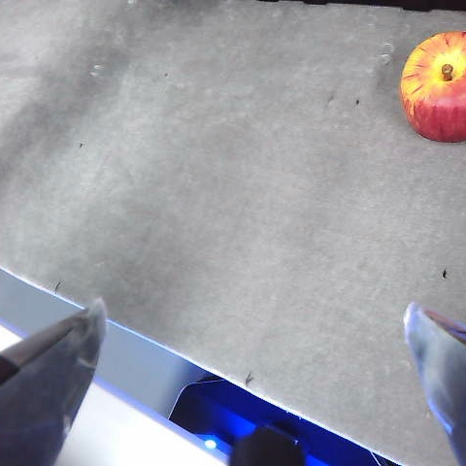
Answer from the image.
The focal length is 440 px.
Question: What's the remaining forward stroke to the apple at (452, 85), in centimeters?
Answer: It's 18.8 cm.

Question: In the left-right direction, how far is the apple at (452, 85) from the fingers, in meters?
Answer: Around 0.127 m right.

